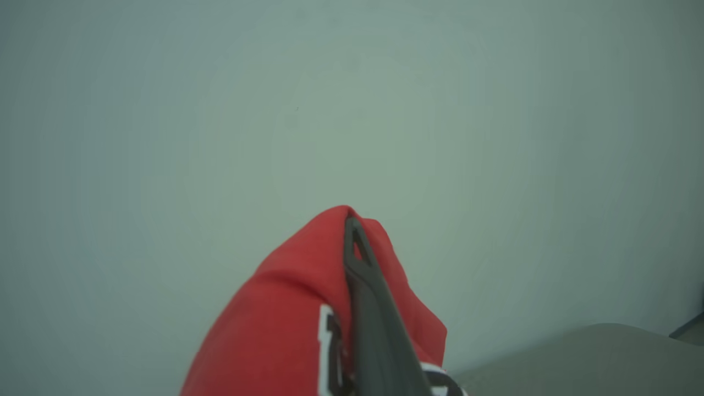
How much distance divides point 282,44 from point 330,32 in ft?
0.241

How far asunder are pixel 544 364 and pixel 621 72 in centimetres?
75.1

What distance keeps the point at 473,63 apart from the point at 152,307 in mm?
635

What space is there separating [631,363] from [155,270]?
838 millimetres

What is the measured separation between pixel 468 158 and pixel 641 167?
2.306 ft

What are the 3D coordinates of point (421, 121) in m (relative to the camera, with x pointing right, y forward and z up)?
(0.116, 0.453, 0.166)

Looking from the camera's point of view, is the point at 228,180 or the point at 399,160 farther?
the point at 399,160

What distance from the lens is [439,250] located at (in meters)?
0.498

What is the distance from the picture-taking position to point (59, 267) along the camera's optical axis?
0.311 m

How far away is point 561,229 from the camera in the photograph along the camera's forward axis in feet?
2.110

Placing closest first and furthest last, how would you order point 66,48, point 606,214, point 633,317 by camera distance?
point 66,48 → point 606,214 → point 633,317

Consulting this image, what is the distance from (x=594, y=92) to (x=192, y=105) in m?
0.869

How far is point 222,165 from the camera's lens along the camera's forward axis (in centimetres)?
36.2

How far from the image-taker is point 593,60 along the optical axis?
0.599 meters

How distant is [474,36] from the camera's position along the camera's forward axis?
1.497 feet

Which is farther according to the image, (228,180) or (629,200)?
(629,200)

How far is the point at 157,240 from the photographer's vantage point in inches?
13.63

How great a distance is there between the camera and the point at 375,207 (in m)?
0.445

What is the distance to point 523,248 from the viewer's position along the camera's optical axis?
576 millimetres

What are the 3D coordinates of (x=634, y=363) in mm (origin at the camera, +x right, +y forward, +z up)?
(540, 482, -279)

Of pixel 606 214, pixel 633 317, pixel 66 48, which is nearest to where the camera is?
pixel 66 48

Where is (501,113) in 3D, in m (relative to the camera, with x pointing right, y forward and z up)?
(0.287, 0.513, 0.205)

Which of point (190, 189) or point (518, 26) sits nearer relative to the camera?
point (190, 189)
